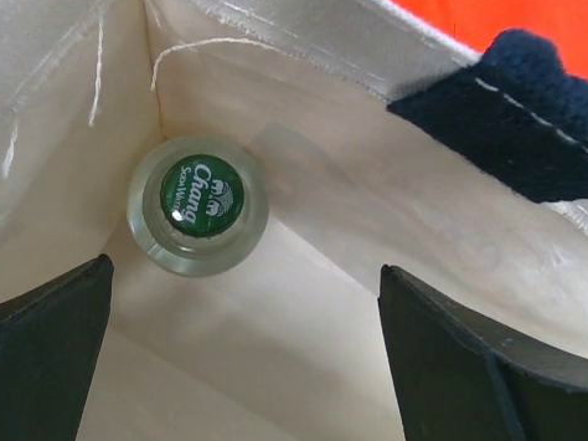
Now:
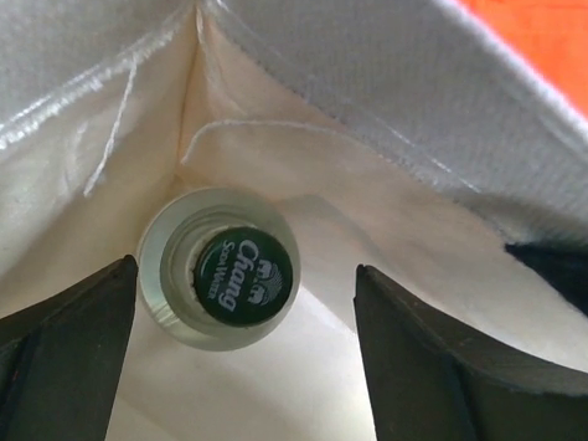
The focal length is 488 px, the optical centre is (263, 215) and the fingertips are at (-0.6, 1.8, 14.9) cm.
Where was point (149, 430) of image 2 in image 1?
[158, 365]
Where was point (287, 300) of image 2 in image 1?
[240, 211]
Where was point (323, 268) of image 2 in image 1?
[301, 209]
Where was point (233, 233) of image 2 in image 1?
[189, 159]
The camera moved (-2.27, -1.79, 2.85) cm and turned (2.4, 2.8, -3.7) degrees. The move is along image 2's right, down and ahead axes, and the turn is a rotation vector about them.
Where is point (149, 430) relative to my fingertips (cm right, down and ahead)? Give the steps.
Match in image 1: (158, 365)
Lens distortion: small
With the camera's turn undone = (158, 365) rotated by (-2.4, -2.8, 3.7) degrees = (121, 382)
Shift in y = 382 − 430 = -48 px
Pixels from centre = 382 − 215 = 167 px
Depth = (focal length × move down − pixels from centre × move ahead) ÷ shift = (488 × (-1.79) − 167 × 2.85) ÷ (-48) = (-873.52 − 475.95) ÷ (-48) = -1349.47 ÷ (-48) = 28.1 cm
Right of the camera ≈ -6.7 cm
Down from the camera ≈ 12.5 cm
Offset = (right, down, depth) − fingertips = (-6.7, 12.5, 28.1) − (-0.6, 1.8, 14.9) = (-6.1, 10.7, 13.2) cm
Between the fingers? no
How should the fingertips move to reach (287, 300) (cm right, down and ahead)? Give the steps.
Match in image 1: (240, 211)
Lens distortion: small
With the camera's turn undone = (240, 211) rotated by (-2.4, -2.8, 3.7) degrees = (216, 229)
Shift in x = 216 − 287 = -71 px
Pixels from centre = 216 − 263 = -47 px
Depth = (focal length × move right − pixels from centre × move ahead) ÷ shift = (488 × (-2.27) − (-47) × 2.85) ÷ (-71) = (-1107.76 − (-133.95)) ÷ (-71) = -973.81 ÷ (-71) = 13.7 cm
Right of the camera = (x − centre x) × depth ÷ focal length = (287 − 263) × 13.7 ÷ 488 = 0.7 cm
Down from the camera = (y − centre y) × depth ÷ focal length = (300 − 215) × 13.7 ÷ 488 = 2.4 cm
Offset = (right, down, depth) − fingertips = (0.7, 2.4, 13.7) − (-0.6, 1.8, 14.9) = (1.3, 0.6, -1.2) cm
Between the fingers? yes
